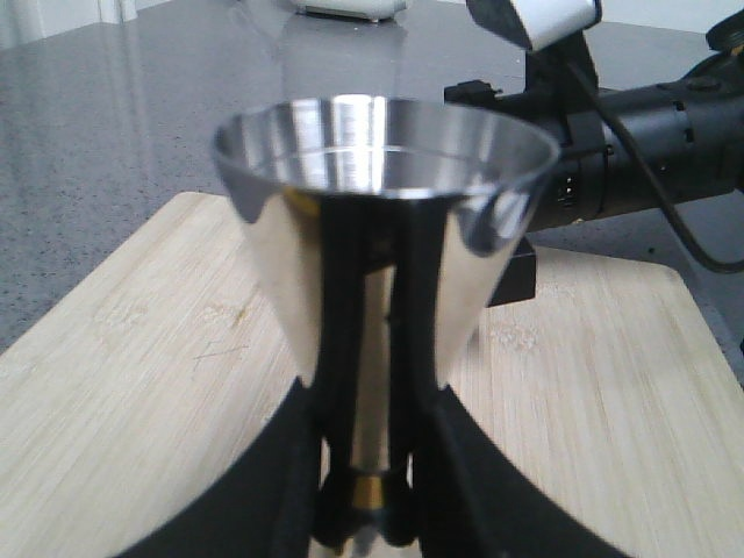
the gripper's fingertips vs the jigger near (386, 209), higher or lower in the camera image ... Lower
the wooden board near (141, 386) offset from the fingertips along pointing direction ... 78 mm
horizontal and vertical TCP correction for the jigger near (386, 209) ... Right by 1 mm; up by 55 mm
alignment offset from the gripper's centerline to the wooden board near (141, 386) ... Left by 80 mm; down by 42 mm
